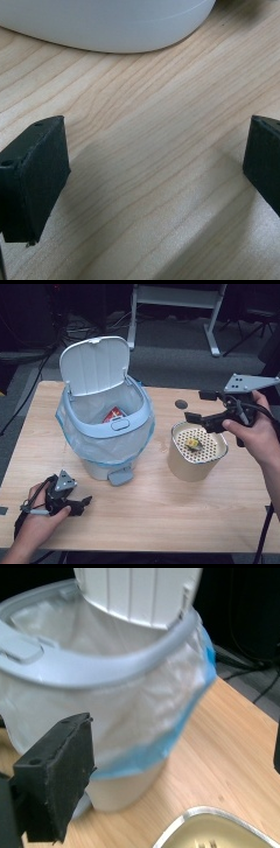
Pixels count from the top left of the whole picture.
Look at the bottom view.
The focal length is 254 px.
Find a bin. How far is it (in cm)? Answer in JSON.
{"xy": [96, 695], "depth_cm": 19.1}
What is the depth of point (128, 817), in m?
0.355
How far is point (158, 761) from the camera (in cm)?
25.4
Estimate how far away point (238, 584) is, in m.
1.514
